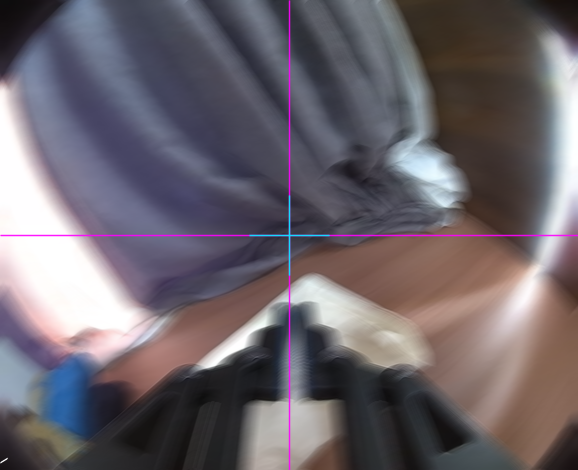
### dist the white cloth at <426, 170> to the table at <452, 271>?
18.4cm

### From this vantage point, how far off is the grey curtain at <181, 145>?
27.5cm

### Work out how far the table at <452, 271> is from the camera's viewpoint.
30.5cm

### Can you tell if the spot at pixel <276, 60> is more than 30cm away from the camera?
nope

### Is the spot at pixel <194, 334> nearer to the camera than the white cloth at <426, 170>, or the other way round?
the white cloth at <426, 170>

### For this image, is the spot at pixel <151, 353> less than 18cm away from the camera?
nope

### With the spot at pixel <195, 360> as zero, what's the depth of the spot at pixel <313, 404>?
-14.2cm

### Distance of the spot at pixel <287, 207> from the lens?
39.7cm

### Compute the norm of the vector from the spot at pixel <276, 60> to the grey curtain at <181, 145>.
18.1cm

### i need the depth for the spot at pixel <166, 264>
37.7cm

